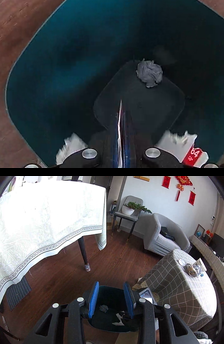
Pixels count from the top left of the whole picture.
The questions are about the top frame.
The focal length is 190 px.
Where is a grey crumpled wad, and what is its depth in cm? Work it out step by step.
Position in the image: (149, 73)
Edge pixels: (139, 62), (159, 83)
Size in the image = √((159 - 139)² + (83 - 62)²) = 29 px
True size ≈ 6.5 cm
Depth = focal length × true size / size in the image = 190 × 6.5 / 29 = 42.6 cm
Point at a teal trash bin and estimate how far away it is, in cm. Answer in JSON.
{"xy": [65, 59], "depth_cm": 26.0}
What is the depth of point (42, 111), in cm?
23.6
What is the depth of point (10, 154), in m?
0.442
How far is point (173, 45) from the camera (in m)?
0.300
